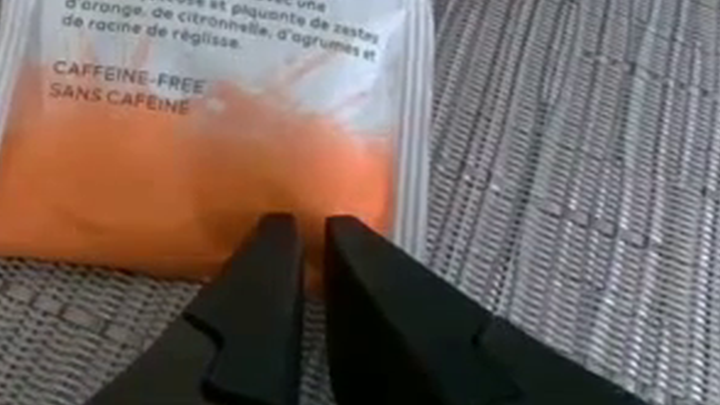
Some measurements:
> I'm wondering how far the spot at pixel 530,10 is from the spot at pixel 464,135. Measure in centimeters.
Approx. 3.1cm
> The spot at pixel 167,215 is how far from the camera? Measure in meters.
Approx. 0.101m
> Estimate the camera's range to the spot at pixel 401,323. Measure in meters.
Approx. 0.076m
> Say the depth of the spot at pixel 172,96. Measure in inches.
Approx. 3.8in
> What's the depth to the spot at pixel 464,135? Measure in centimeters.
Approx. 13.3cm
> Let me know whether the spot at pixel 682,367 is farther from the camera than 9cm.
Yep
